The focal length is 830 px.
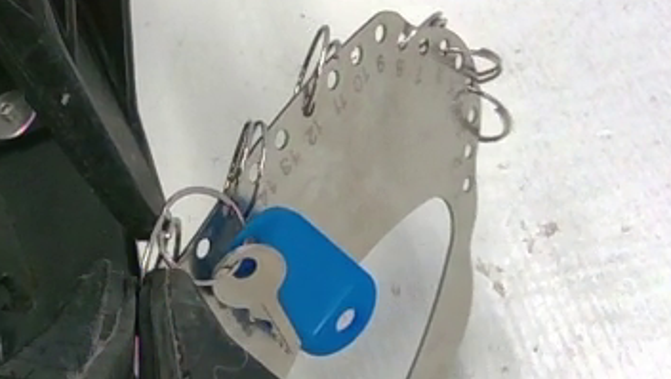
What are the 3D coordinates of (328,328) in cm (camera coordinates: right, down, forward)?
(-0.2, 2.8, 17.0)

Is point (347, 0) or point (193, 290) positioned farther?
point (347, 0)

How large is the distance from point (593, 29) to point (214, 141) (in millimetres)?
157

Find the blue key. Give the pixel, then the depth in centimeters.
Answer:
(313, 282), 16.8 centimeters

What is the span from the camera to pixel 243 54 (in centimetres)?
38.3

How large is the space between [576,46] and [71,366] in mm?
293

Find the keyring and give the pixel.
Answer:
[496, 119]

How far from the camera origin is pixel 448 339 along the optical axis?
0.956ft

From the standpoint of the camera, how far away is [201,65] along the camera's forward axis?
0.38 m

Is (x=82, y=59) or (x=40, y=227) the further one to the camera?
(x=40, y=227)

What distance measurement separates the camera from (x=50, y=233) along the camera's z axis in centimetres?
35.3

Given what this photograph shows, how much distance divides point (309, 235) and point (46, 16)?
6.8cm

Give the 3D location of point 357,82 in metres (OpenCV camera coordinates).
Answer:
(0.004, -0.024, 0.191)

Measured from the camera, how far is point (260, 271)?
0.16 meters

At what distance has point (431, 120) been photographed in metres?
0.22

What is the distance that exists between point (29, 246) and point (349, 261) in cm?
22.5

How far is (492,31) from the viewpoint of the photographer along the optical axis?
0.36 metres

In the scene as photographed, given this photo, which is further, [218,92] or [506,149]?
[218,92]

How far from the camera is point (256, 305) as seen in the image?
0.526 feet
